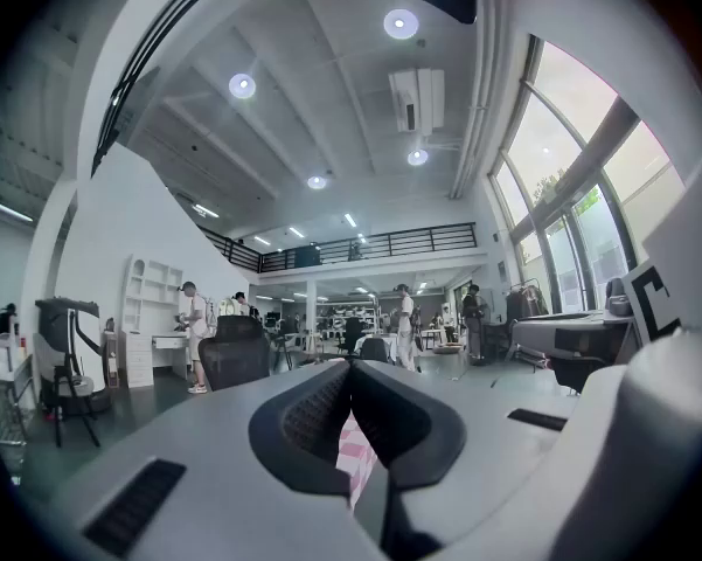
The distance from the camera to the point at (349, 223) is 6707 mm.
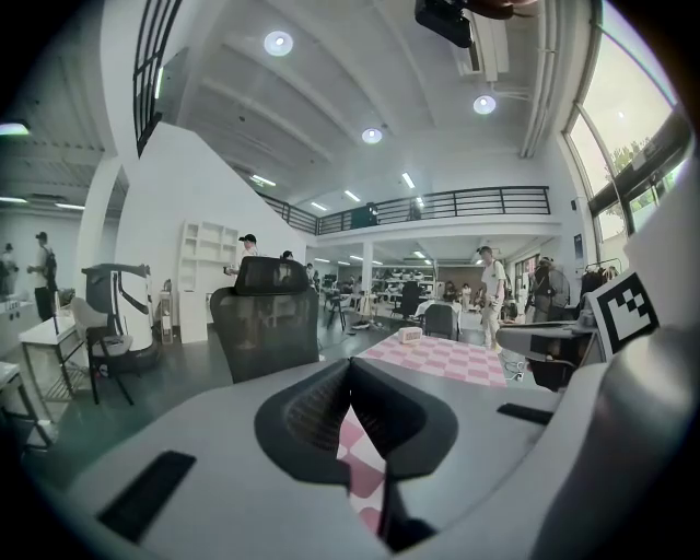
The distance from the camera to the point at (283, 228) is 3885 mm.
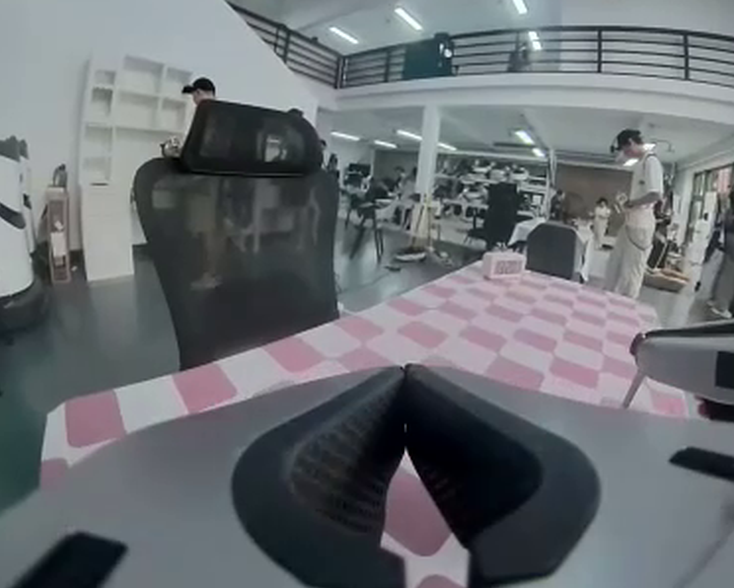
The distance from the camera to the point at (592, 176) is 4876 mm.
